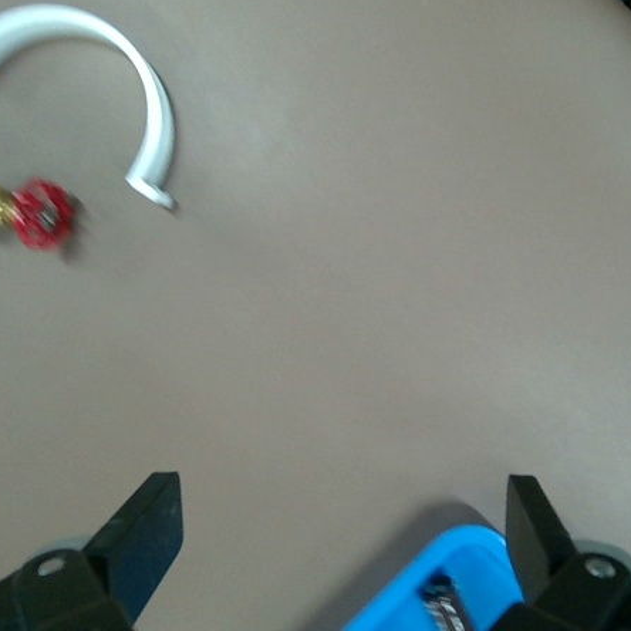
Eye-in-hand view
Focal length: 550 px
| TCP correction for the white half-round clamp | Left: 265 millimeters; up: 239 millimeters |
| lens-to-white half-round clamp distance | 409 millimeters |
